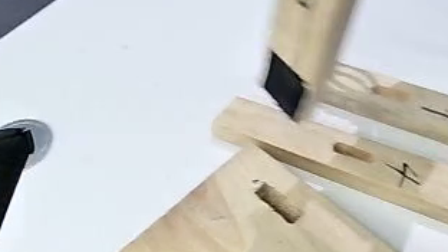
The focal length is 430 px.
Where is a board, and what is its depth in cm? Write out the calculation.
Position in the image: (421, 185)
Edges: (345, 184), (362, 138)
Apparent size = √((362 - 345)² + (184 - 138)²) = 49 px
Physical size ≈ 3.7 cm
Depth = focal length × physical size / apparent size = 430 × 3.7 / 49 = 32.5 cm
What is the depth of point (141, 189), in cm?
33.8
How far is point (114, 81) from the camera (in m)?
0.418
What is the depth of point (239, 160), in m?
0.318
